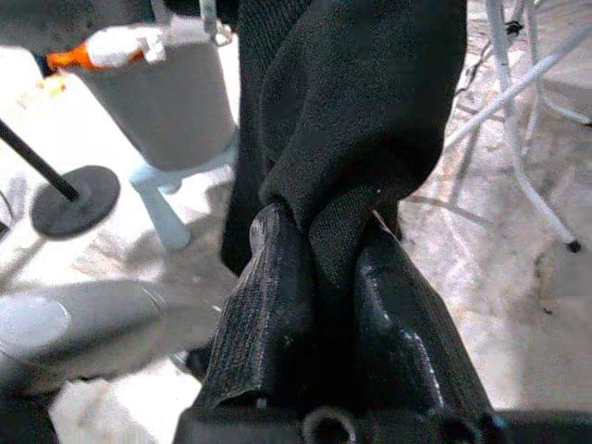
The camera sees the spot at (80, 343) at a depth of 0.31 meters.
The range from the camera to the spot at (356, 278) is 0.07 meters.
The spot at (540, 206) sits 0.92 meters from the camera.
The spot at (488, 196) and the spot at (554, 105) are 0.41 meters apart.
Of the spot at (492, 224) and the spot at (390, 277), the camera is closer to the spot at (390, 277).
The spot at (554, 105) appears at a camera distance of 1.14 meters.
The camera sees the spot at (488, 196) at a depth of 1.02 meters.
